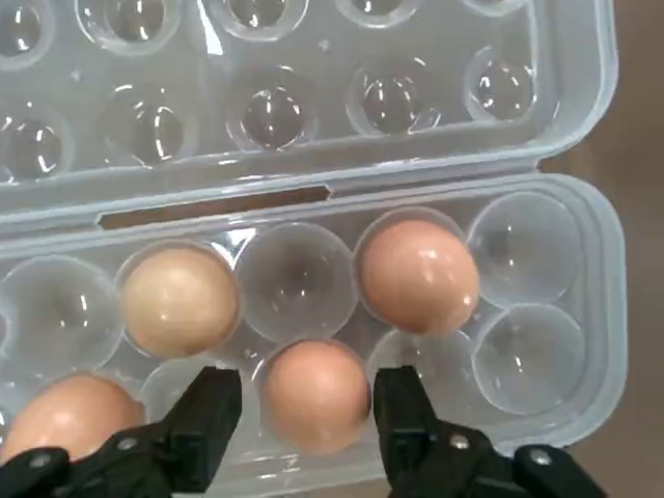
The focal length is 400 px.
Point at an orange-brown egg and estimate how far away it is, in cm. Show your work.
Location: (418, 272)
Endpoints: (360, 277), (478, 277)
Span in the image = 478 - 360 = 118 px
Real span: about 4.4 cm
Depth = focal length * real span / span in the image = 400 * 4.4 / 118 = 14.9 cm
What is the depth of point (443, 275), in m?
0.141
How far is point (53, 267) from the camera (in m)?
0.155
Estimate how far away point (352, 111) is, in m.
0.159
